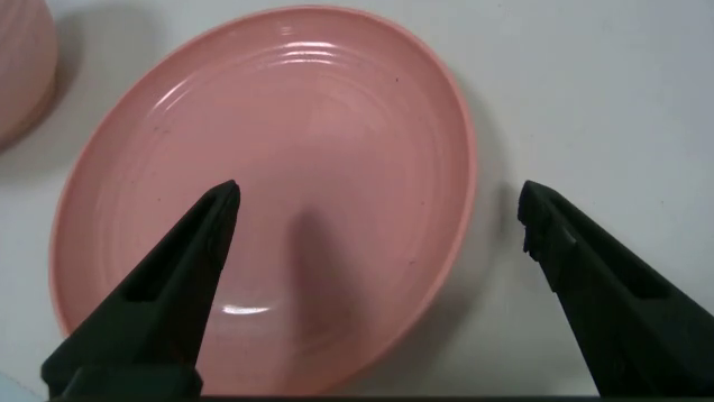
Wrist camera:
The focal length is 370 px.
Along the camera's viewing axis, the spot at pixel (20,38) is 0.185 meters out.
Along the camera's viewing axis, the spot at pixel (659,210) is 0.115 meters out.
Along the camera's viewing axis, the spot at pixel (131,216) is 0.166 meters out.
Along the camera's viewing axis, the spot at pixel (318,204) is 0.146 meters out.
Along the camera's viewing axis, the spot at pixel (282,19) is 0.170 meters out.
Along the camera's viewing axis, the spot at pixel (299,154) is 0.157 meters out.
